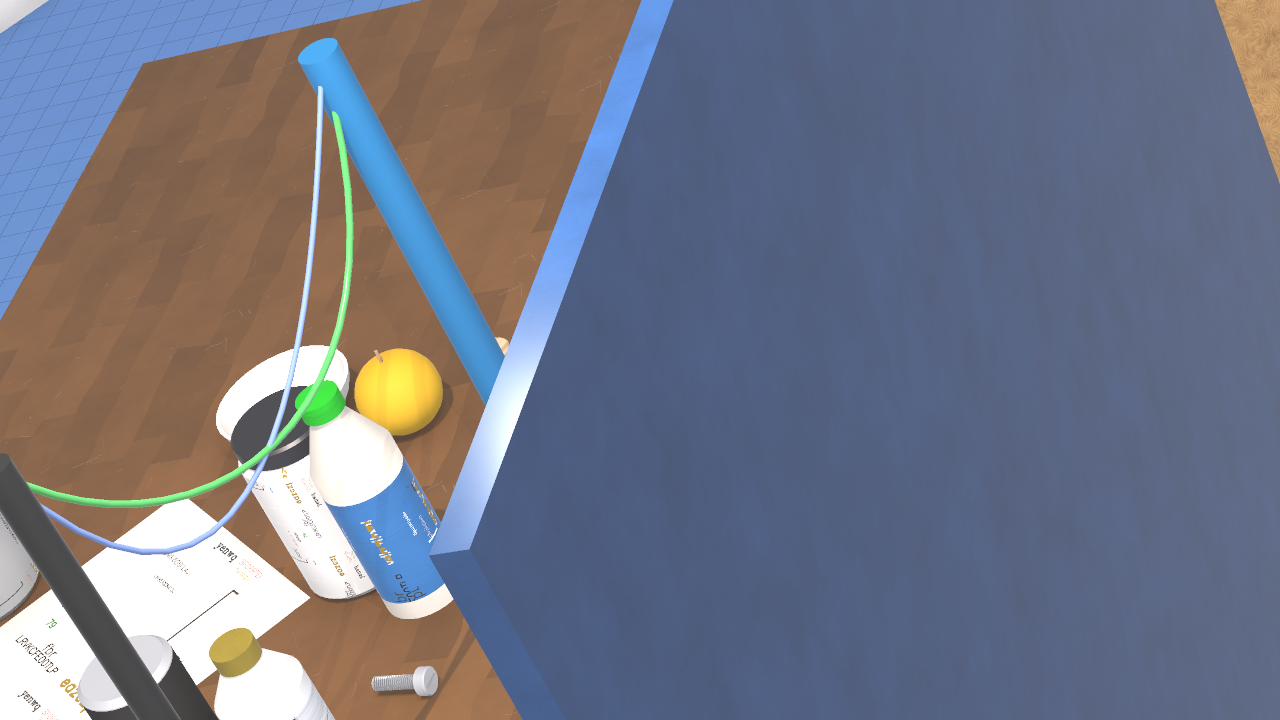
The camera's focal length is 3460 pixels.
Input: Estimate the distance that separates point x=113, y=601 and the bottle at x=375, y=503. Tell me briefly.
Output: About 0.30 metres, straight-line.
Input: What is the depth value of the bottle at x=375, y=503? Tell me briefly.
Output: Depth: 2.24 metres.
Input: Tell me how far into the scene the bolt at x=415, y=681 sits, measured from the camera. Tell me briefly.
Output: Approximately 2.22 metres.
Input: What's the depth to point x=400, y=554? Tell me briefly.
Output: 2.27 metres from the camera.
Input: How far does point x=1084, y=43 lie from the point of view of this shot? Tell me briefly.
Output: Looks like 2.46 metres.
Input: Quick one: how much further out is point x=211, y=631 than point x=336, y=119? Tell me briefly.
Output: 0.35 metres, approximately.
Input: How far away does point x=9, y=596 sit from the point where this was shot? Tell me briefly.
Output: The depth is 2.48 metres.
